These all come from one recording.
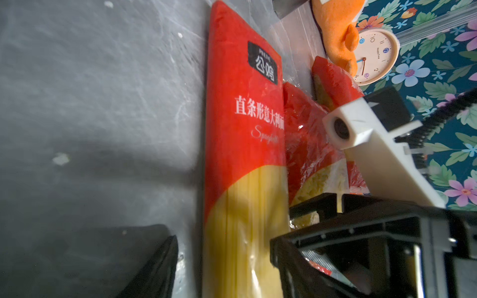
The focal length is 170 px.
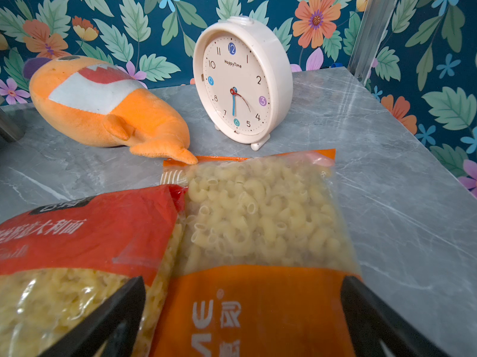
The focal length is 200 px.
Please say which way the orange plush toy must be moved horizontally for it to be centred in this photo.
Right.

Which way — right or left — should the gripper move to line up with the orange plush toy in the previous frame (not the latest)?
Right.

